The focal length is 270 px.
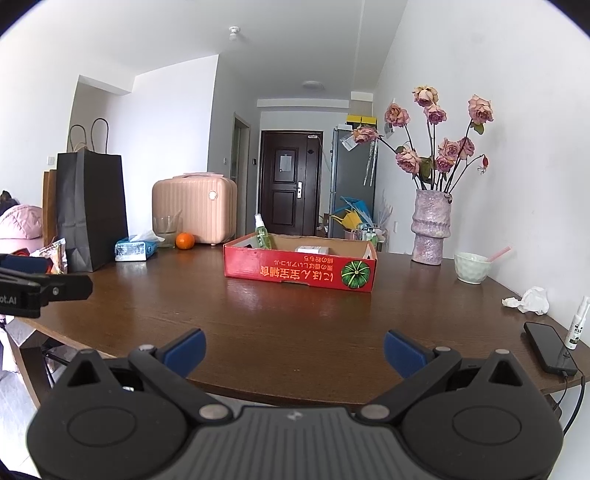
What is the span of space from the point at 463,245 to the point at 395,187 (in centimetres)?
141.6

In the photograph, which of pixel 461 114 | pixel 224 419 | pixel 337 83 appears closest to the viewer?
pixel 224 419

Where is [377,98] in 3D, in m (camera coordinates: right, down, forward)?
(1.059, -2.189, 2.982)

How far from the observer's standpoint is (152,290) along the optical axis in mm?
501

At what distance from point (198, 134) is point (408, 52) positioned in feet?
7.977

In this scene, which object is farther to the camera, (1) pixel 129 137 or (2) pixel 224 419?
(1) pixel 129 137

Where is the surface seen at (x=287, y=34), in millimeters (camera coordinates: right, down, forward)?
(-92, -2454, 2121)

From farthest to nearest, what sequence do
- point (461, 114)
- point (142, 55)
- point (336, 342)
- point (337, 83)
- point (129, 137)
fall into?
point (337, 83) > point (129, 137) > point (142, 55) > point (461, 114) > point (336, 342)

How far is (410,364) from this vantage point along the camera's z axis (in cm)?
10.2

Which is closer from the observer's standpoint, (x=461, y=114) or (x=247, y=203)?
(x=461, y=114)

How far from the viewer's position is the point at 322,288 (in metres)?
0.568

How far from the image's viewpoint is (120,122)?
2.860 m

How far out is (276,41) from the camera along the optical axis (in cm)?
228.5

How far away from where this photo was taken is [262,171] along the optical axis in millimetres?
5040

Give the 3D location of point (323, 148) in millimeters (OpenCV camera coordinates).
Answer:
(499, -2207, 4805)

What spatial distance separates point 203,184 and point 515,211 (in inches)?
39.13

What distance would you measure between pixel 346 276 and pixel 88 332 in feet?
1.579

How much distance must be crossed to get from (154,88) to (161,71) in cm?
25.9

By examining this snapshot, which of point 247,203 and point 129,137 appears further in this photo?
point 247,203

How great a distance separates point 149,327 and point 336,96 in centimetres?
483.8

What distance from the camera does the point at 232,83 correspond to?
3.141m

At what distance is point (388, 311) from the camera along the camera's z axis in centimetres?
46.7

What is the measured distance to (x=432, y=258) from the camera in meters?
0.824
